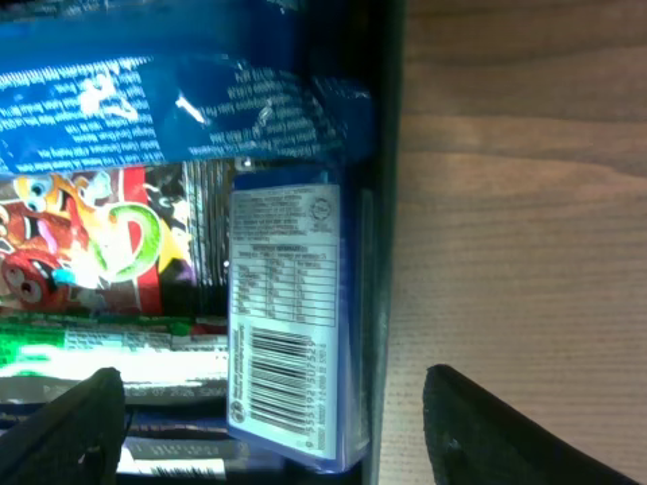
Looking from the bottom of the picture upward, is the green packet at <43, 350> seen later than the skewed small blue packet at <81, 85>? no
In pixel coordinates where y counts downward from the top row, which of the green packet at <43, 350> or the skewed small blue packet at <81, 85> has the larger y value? the green packet
